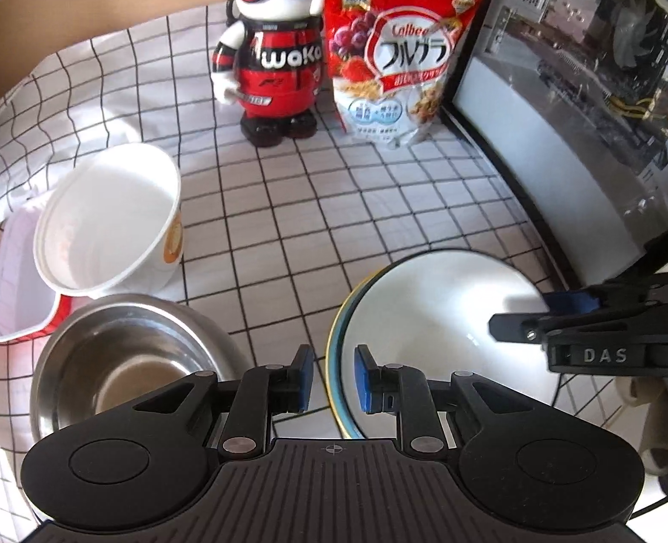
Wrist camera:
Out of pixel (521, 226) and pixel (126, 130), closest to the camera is pixel (126, 130).
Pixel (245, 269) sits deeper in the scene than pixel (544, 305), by 109 millimeters.
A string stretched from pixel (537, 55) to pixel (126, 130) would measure 521 millimeters.
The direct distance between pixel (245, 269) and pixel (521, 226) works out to 329 millimeters.
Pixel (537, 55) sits 278 millimeters from the camera.
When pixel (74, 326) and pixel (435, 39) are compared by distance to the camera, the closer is pixel (74, 326).
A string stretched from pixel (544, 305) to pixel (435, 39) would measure 322 millimeters.
